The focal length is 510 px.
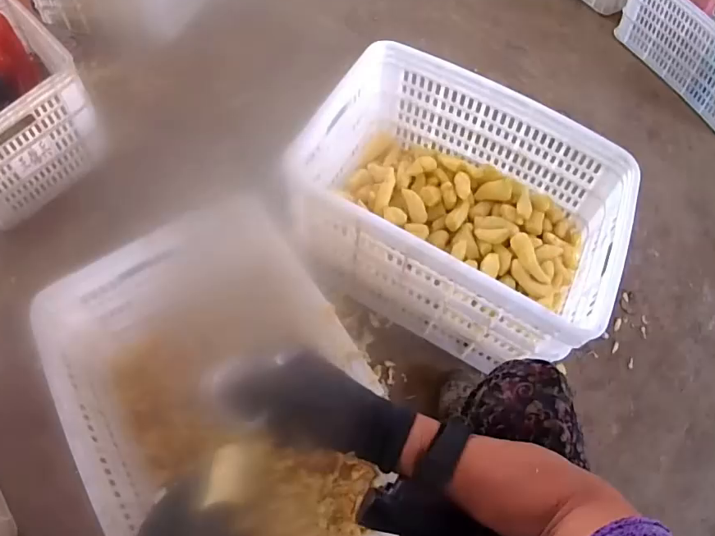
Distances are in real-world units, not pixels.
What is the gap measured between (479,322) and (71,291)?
23.68 inches

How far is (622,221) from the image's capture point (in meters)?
0.702

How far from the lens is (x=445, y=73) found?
82.8cm

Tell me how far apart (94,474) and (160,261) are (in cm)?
32.1

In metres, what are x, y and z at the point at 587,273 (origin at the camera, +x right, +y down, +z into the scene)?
(0.386, 0.018, 0.774)

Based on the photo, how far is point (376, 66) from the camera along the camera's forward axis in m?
0.853

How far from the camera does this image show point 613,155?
0.751 metres

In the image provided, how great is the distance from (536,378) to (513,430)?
0.048 metres

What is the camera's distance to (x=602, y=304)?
0.654 meters

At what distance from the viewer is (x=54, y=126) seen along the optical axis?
2.767 ft

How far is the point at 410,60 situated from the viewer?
0.834 metres

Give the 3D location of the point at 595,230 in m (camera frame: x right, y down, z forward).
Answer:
(0.442, -0.054, 0.847)

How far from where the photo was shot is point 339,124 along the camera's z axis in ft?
2.752

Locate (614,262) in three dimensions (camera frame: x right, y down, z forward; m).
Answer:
(0.382, 0.003, 0.673)

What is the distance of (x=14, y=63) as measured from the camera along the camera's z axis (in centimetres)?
96.6
